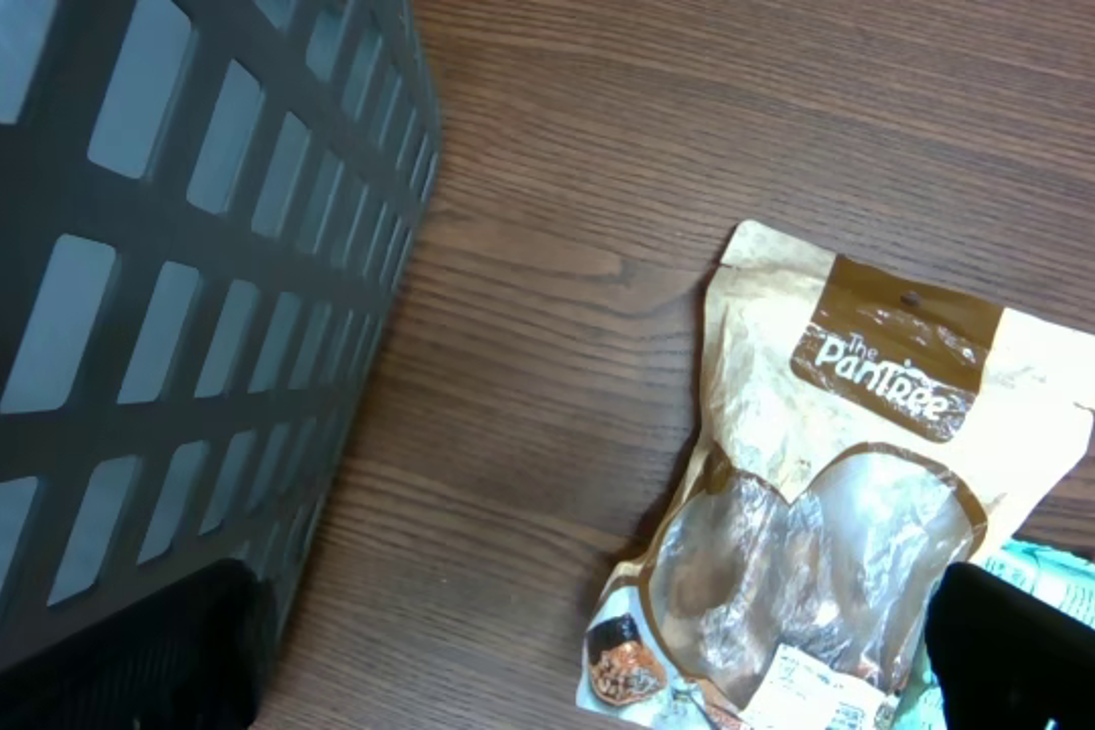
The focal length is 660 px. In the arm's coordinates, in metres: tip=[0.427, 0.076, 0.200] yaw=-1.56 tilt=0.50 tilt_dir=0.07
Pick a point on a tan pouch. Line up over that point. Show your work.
Tan pouch: at (903, 398)
Going straight down, the gripper lands at: (592, 464)
Gap right in the picture: about 0.130 m
Gap up in the picture: about 0.032 m
Picture right, in the arm's axes = (cos(yaw), sin(yaw)) = (cos(-1.56), sin(-1.56)) = (0.011, -1.000)
Picture up, in the arm's axes = (-sin(yaw), cos(yaw)) = (1.000, 0.011)
Move = gap right * picture right + gap up * picture up = 0.130 * (0.011, -1.000) + 0.032 * (1.000, 0.011) = (0.033, -0.130) m
New position = tip + move = (0.427, 0.076) + (0.033, -0.130) = (0.460, -0.054) m
Distance to move = sqrt(0.033^2 + (-0.130)^2) = 0.134 m
Lined up to begin with (within 0.02 m)? 0.134 >= 0.02, so no
